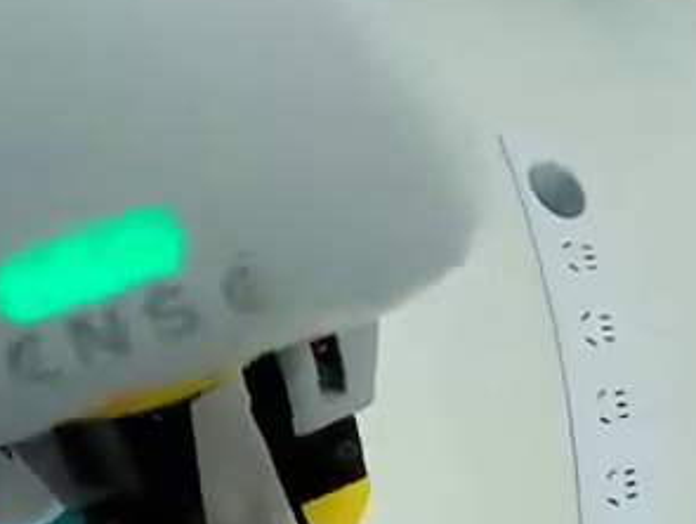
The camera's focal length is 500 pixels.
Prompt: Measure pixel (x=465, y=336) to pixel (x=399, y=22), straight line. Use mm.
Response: 231 millimeters

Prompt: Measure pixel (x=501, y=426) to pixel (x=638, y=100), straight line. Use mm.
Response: 322 millimeters

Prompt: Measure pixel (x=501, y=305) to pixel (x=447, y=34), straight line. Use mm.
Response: 209 millimeters

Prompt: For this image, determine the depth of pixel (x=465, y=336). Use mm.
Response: 231 millimeters

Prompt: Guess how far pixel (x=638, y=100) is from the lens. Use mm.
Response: 365 millimeters

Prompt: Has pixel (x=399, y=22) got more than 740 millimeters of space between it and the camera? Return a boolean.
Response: False

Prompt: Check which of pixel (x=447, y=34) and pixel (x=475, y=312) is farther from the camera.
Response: Pixel (x=447, y=34)

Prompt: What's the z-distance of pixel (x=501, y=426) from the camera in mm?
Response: 215 millimeters

